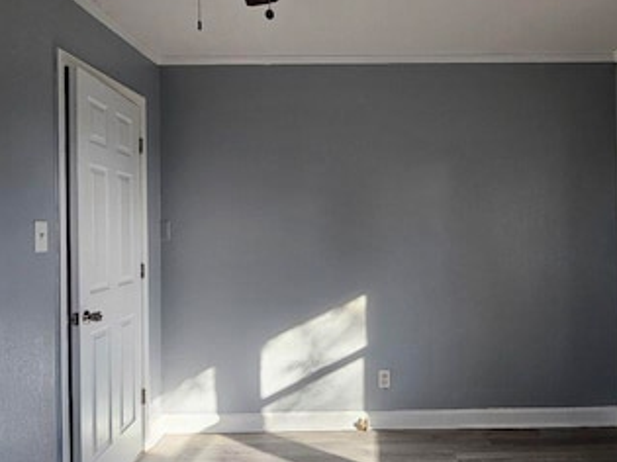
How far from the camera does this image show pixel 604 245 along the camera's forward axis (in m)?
3.17

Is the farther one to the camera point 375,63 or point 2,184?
point 375,63

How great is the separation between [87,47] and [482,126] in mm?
2190

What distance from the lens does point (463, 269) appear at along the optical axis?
3249mm

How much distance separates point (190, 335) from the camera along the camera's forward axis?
11.2ft

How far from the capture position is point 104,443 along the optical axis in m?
2.66

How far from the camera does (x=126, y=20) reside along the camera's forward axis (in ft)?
9.31

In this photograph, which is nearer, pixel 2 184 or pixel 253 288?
pixel 2 184

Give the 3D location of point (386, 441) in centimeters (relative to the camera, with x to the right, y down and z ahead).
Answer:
(47, 124, 313)

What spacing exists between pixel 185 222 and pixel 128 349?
2.78ft

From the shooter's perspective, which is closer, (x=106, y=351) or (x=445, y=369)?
(x=106, y=351)

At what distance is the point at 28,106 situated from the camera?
216cm

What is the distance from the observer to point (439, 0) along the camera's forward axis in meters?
2.44

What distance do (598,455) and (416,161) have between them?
1.96 metres

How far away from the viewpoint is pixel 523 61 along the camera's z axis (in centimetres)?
318

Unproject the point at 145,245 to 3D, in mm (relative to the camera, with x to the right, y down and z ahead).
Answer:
(-904, 84, 3190)

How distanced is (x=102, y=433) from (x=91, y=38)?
6.07ft

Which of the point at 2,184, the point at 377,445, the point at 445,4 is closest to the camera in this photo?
the point at 2,184

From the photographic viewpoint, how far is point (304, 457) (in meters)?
2.97

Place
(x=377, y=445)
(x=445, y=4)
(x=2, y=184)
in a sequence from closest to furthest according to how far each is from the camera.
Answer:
(x=2, y=184), (x=445, y=4), (x=377, y=445)

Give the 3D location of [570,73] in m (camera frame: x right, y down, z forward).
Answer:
(1.64, -0.98, 3.17)

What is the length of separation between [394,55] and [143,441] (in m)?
2.67

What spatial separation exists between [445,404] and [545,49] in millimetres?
2261
